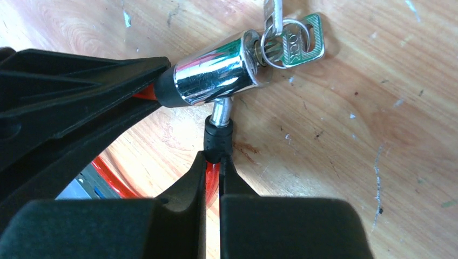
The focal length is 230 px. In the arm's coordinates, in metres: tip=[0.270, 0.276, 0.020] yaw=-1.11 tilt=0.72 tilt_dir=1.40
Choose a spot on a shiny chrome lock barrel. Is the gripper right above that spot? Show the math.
Shiny chrome lock barrel: pixel (221, 71)
Going straight down, the gripper lands at: (222, 154)
Error right in the image ≈ 0.020 m
Error up in the image ≈ 0.063 m
Image right, in the arm's axes = (cos(yaw), sin(yaw)) = (cos(-1.11), sin(-1.11)) = (0.445, -0.896)
Image up, in the arm's axes = (-sin(yaw), cos(yaw)) = (0.896, 0.445)
Move = error right × image right + error up × image up = 0.020 × (0.445, -0.896) + 0.063 × (0.896, 0.445) = (0.065, 0.010) m
New position = tip + move = (0.270, 0.276) + (0.065, 0.010) = (0.335, 0.286) m
Distance to move = √(0.065² + 0.010²) = 0.066 m
Lined up (within 0.02 m)? 0.066 ≥ 0.02, so no
